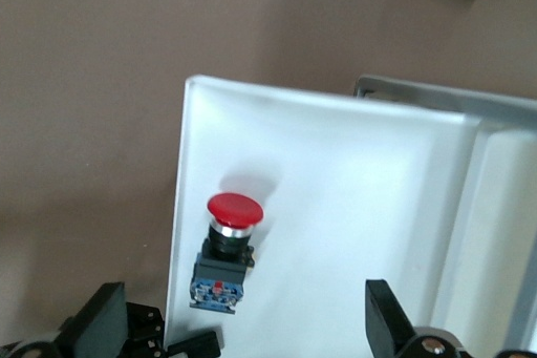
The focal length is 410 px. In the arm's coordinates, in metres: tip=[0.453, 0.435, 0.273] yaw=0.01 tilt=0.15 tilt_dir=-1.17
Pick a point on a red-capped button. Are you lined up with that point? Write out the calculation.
Red-capped button: at (235, 211)
Going straight down, the gripper lands at: (244, 183)
Error right in the picture ≈ -0.006 m
Error up in the picture ≈ -0.013 m
Picture right, in the arm's axes = (cos(yaw), sin(yaw)) = (cos(0.01), sin(0.01)) = (1.000, 0.010)
Picture up, in the arm's axes = (-sin(yaw), cos(yaw)) = (-0.010, 1.000)
Move = error right × picture right + error up × picture up = -0.006 × (1.000, 0.010) + (-0.013) × (-0.010, 1.000) = (-0.006, -0.013) m
New position = tip + move = (0.453, 0.435) + (-0.006, -0.013) = (0.447, 0.422) m
Length of the move = √((-0.006)² + (-0.013)²) = 0.014 m
Lined up (within 0.02 m)? 0.014 < 0.02, so yes
